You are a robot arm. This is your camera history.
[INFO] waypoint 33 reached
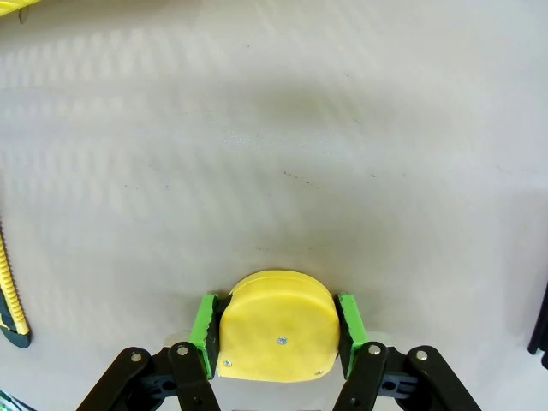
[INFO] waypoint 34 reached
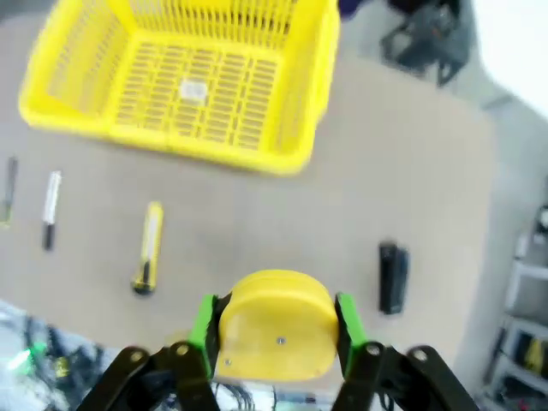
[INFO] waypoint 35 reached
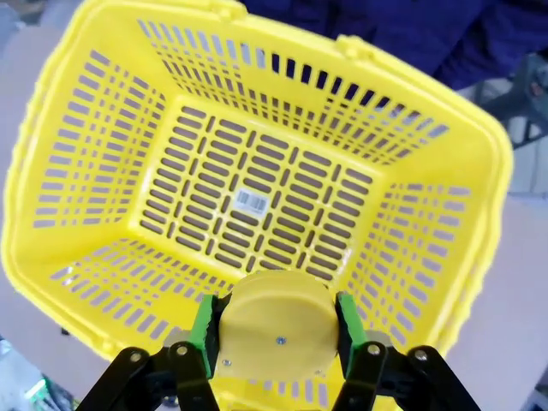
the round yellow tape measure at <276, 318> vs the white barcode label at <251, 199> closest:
The round yellow tape measure
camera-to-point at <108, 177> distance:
30 centimeters
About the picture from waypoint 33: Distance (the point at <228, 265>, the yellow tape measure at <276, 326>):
4 centimeters
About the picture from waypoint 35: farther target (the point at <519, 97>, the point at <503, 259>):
The point at <519, 97>
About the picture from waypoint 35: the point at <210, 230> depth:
37 centimeters
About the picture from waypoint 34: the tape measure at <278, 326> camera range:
12 centimeters
